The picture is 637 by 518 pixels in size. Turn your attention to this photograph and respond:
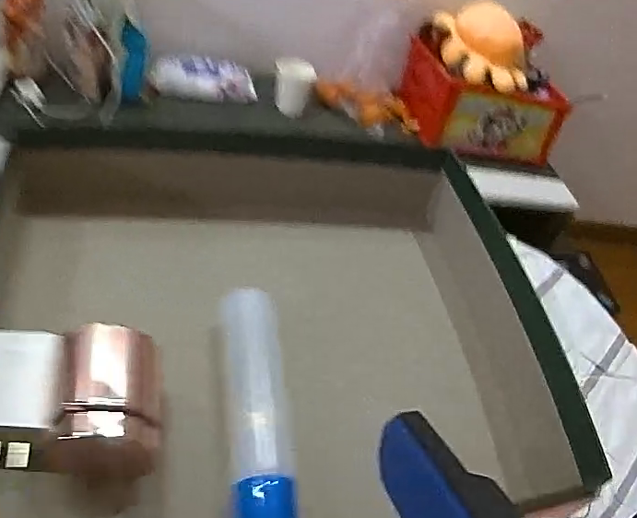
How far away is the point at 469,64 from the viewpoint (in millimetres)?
1025

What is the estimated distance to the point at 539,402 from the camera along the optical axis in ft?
0.880

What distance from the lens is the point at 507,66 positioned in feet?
3.416

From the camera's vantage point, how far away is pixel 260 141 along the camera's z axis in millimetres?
331

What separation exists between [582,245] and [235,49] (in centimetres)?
130.8

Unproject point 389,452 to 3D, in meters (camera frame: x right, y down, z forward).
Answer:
(0.016, 0.039, 0.114)

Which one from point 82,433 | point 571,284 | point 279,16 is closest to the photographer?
point 82,433

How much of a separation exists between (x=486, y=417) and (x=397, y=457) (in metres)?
0.204

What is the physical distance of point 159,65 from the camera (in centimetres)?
104.9

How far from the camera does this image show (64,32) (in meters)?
0.958

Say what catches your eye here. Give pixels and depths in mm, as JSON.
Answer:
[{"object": "copper case", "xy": [107, 397], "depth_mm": 196}]

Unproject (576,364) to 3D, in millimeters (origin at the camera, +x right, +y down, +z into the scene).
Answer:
(173, 66, 340)

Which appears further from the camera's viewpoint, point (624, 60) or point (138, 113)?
point (624, 60)

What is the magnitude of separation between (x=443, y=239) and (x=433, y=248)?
0.010m

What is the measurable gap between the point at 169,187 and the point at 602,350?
1.014 feet

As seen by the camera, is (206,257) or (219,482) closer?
(219,482)

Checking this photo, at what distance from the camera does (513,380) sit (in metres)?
0.289

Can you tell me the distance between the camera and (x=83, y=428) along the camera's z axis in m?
0.186
